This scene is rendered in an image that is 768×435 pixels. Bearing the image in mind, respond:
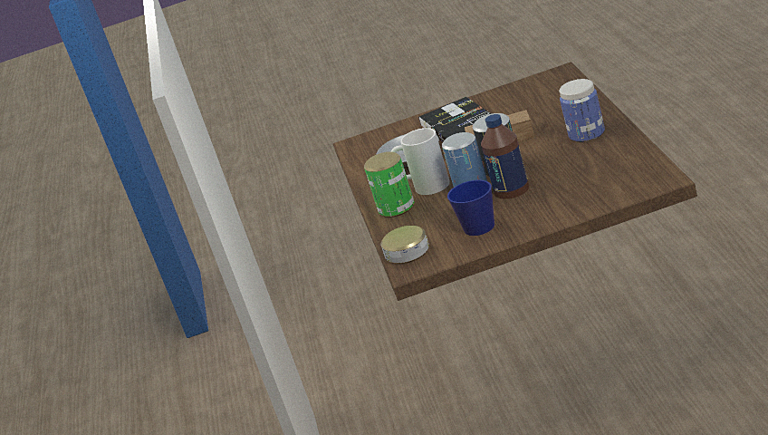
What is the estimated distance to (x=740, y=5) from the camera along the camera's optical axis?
4.80 m

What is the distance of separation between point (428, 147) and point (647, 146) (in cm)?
42.1

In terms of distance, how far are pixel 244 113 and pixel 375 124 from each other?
0.69 m

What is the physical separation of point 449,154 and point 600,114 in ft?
1.11

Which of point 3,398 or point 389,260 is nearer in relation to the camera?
point 389,260

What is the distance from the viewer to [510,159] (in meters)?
2.51

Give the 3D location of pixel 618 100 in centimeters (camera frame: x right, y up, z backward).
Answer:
(77.2, 38.7, -440.2)

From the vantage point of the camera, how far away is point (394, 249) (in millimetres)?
2426

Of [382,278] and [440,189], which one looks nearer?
[440,189]

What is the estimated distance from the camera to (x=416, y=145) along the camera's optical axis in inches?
102.43

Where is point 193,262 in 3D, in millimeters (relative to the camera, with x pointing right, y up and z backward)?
(-578, -136, -4043)

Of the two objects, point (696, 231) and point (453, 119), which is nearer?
point (453, 119)

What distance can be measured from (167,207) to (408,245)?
1567 millimetres

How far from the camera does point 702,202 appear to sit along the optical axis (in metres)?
3.68

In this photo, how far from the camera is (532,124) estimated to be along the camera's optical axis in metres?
2.80

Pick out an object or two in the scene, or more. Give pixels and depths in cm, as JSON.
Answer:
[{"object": "mug", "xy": [424, 160], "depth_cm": 261.7}]

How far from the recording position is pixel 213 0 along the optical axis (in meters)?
6.73

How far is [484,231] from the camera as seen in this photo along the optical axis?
245.0 cm
